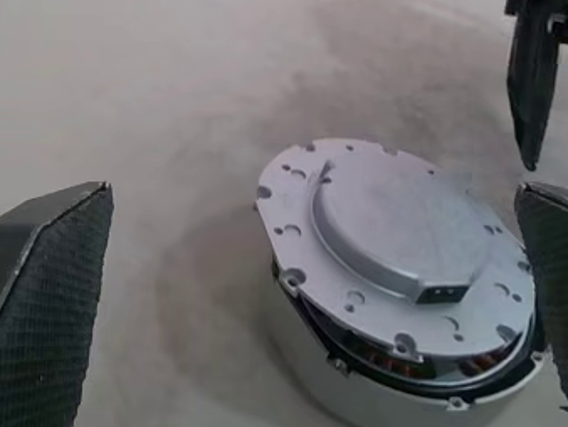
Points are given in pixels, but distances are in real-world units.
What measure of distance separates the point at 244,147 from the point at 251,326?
0.089m

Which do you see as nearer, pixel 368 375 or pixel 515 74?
pixel 368 375

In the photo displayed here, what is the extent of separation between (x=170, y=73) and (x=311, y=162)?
11.6cm

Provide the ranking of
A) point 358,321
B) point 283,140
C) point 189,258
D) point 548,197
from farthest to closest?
point 283,140 > point 189,258 > point 358,321 > point 548,197

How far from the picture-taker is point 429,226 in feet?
0.661

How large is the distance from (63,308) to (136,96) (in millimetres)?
218

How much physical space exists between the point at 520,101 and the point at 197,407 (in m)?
0.178

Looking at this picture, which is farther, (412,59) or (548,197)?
(412,59)

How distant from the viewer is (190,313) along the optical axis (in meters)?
0.214

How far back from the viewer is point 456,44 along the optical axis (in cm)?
37.6

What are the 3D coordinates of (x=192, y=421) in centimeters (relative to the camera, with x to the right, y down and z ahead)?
(-2.6, 5.8, 19.0)

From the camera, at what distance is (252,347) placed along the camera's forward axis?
210 mm

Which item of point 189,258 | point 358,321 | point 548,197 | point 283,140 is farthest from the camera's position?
point 283,140

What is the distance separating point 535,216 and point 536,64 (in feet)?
0.627

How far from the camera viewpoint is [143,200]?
0.801 ft

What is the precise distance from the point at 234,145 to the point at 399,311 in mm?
120

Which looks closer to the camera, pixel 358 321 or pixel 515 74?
pixel 358 321

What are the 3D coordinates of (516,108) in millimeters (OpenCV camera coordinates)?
(97, -44, 276)

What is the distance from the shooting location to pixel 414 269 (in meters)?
0.185

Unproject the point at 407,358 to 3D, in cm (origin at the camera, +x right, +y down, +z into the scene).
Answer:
(3.2, 3.7, 17.7)

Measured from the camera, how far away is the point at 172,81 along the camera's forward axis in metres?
0.299

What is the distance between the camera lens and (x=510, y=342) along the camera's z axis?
0.185m

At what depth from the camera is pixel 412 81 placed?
1.113 ft
